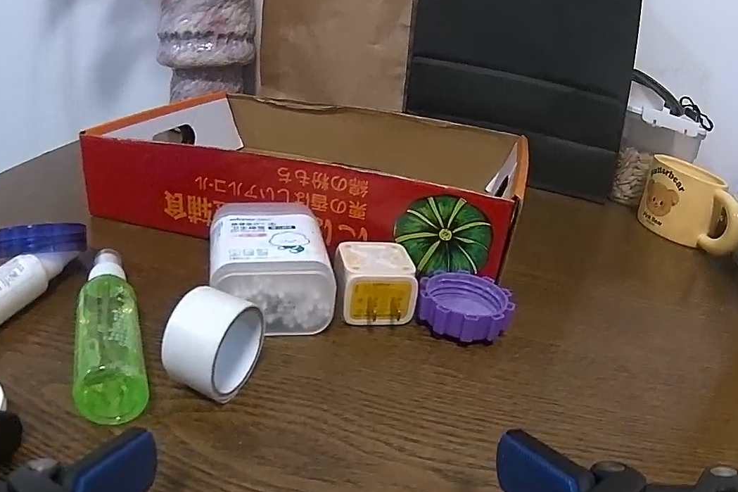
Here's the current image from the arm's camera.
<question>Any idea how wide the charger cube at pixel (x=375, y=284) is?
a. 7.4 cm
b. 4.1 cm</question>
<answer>b</answer>
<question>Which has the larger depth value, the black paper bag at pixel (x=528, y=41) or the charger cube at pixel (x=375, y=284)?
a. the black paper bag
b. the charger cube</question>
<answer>a</answer>
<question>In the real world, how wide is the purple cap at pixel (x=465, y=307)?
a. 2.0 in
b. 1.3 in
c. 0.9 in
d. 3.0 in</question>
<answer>a</answer>
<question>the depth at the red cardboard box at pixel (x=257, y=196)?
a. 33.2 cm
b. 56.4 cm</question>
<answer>a</answer>
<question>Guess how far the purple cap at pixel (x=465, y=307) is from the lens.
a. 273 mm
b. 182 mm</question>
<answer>a</answer>
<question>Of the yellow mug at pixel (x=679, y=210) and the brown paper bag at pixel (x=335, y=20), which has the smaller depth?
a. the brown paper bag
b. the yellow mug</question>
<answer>b</answer>
